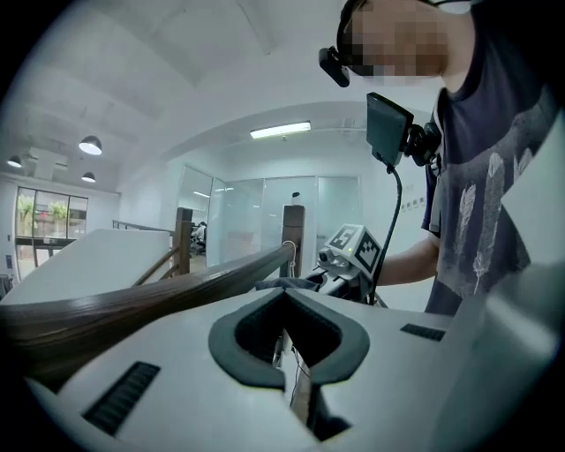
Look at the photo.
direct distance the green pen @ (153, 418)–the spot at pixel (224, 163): no green pen visible
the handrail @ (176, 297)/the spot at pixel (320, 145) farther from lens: the spot at pixel (320, 145)
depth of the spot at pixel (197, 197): 2.78 m
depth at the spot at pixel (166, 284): 0.14 m
